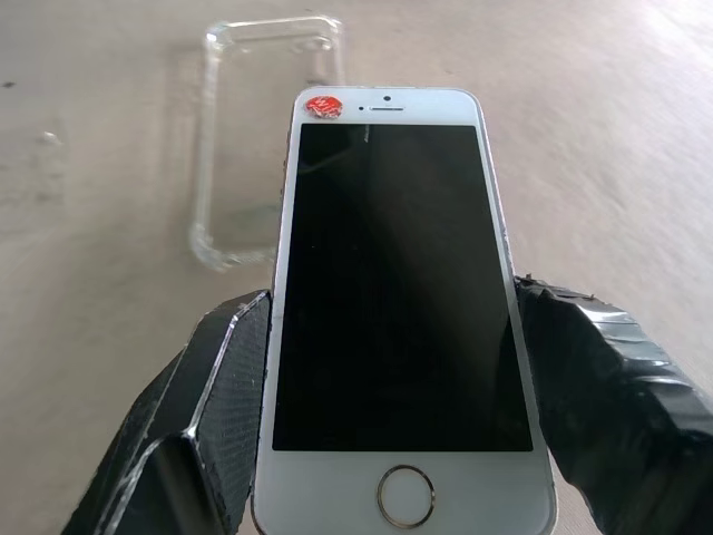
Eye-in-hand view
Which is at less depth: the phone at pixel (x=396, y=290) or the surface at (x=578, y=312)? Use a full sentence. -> Measured from the camera, the closer of the phone at pixel (x=396, y=290) and the surface at (x=578, y=312) is the surface at (x=578, y=312).
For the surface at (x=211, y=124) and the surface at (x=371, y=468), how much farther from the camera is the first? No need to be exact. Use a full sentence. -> Along the optical axis, the surface at (x=211, y=124) is offset behind the surface at (x=371, y=468) by 100 mm.
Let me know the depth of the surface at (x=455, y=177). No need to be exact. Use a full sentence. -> The distance between the lens and the surface at (x=455, y=177) is 114 mm.
